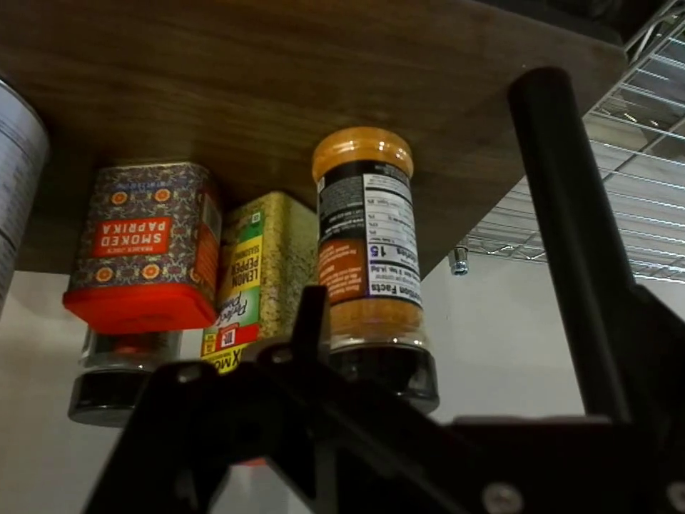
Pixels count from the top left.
Between the black post at (565, 235) and the lemon pepper at (247, 271), what's the distance?

Around 171 mm

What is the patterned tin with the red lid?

It is a tin of smoked paprika.

Tell me: the lemon pepper at (247, 271) or the black post at (565, 235), which is nearer the camera?

The black post

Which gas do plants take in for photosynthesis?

Plants take in carbon dioxide for photosynthesis.

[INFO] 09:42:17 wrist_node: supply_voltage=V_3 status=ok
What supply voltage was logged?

V_3

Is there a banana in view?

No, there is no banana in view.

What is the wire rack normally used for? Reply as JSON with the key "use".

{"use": "storing things on"}

